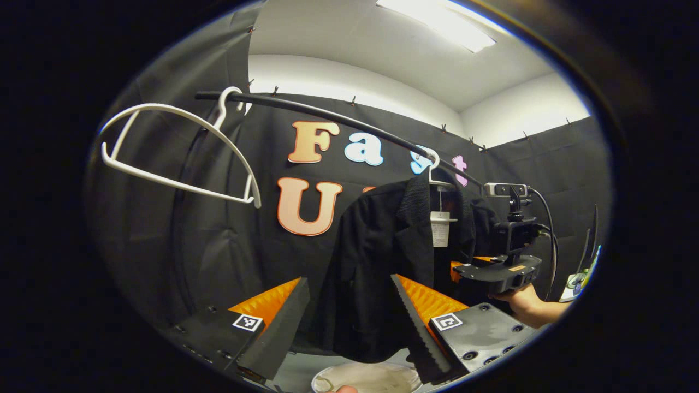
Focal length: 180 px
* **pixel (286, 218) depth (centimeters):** 88.6
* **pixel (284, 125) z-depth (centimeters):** 94.4
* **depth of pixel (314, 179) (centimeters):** 93.6
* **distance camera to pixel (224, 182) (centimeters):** 74.5
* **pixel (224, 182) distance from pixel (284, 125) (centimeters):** 53.0
